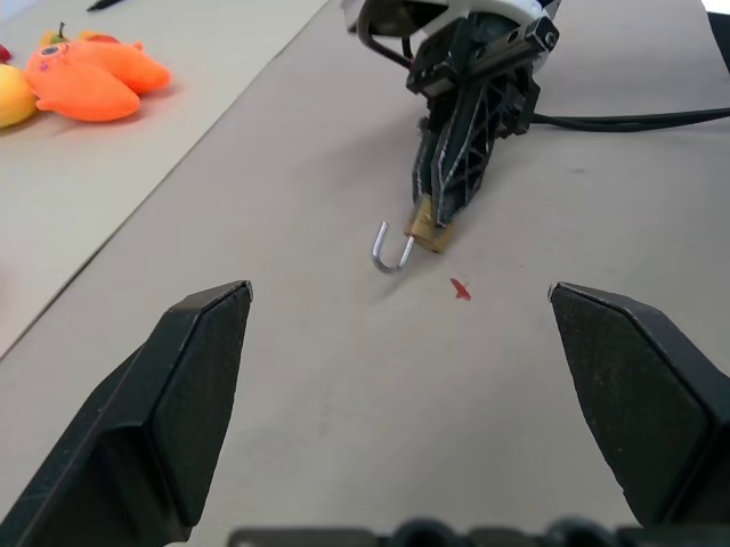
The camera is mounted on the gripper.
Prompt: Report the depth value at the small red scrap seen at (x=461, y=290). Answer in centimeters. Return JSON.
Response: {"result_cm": 22.6}

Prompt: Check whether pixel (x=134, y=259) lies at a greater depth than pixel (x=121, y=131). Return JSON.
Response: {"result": false}

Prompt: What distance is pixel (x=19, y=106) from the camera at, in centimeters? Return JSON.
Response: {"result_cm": 36.9}

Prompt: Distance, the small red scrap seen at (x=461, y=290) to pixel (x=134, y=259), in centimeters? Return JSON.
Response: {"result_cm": 19.2}

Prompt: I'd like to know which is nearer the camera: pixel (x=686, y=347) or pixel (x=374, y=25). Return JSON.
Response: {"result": "pixel (x=686, y=347)"}

